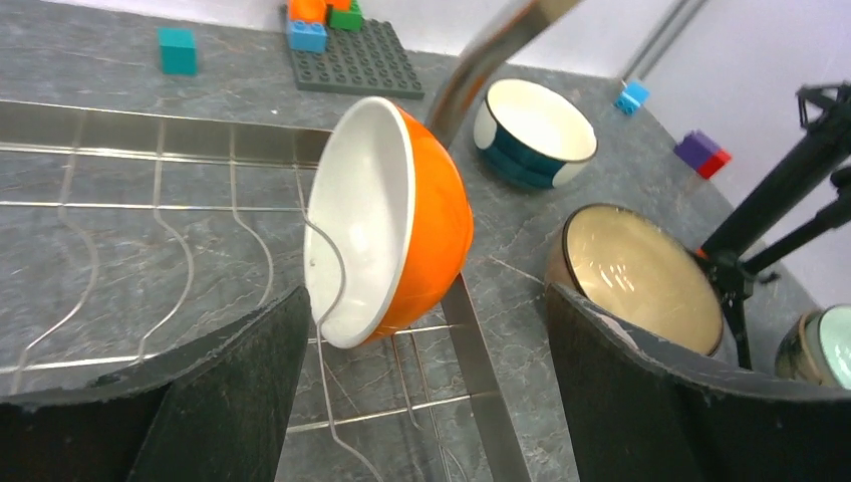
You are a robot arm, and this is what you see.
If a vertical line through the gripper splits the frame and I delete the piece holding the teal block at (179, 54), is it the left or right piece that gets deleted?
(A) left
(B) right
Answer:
A
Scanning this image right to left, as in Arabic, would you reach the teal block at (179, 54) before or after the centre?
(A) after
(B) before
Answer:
A
